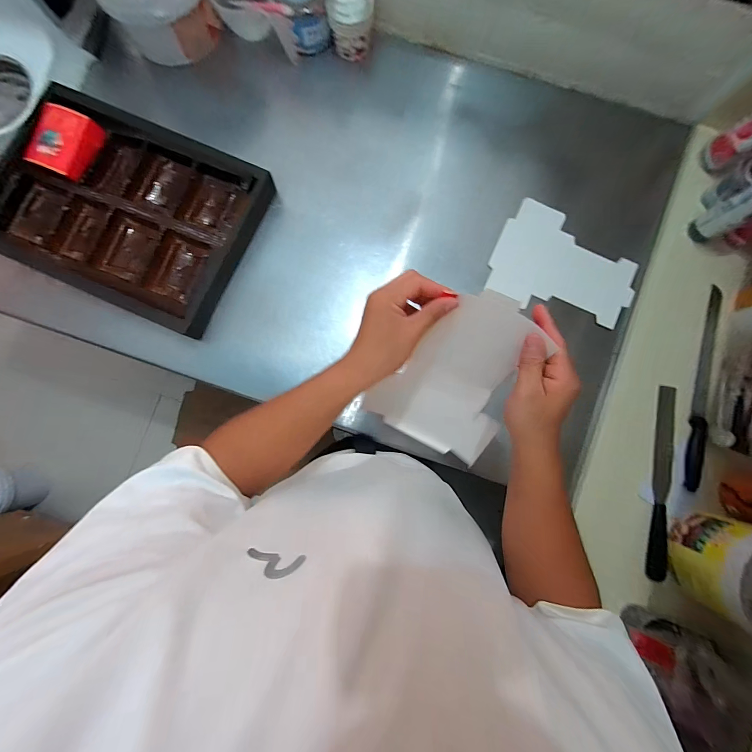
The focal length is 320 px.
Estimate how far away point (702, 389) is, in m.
0.576
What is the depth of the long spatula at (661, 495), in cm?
55.2
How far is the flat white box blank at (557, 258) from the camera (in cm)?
61.6
